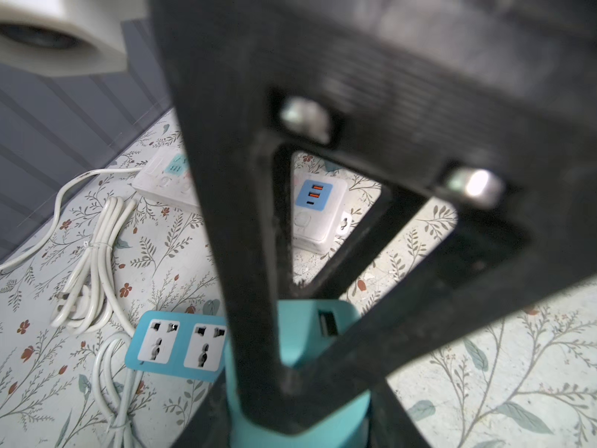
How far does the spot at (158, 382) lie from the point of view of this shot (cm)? The camera is 24.4cm from the spot at (158, 382).
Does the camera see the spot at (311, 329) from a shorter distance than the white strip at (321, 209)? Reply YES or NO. YES
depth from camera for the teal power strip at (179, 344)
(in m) Estimated at 0.226m.
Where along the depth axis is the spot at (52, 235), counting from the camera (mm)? The depth is 393mm.
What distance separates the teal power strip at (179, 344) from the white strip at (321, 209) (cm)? Around 17.8cm.
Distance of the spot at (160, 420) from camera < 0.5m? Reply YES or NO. YES
